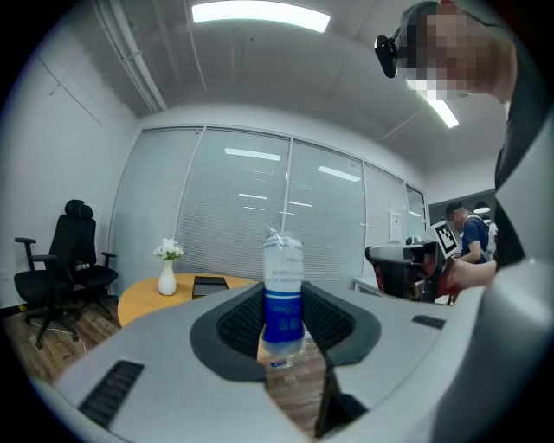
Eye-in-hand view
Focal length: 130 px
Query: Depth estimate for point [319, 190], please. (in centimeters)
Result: ~147.3 cm.
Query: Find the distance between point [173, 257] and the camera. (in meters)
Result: ~0.587 m.
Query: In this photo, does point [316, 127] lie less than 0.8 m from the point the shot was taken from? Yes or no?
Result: No.
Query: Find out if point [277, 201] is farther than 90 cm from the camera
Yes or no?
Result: Yes.
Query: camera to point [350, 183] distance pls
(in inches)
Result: ~61.8 in.
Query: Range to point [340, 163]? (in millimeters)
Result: ~1586 mm.
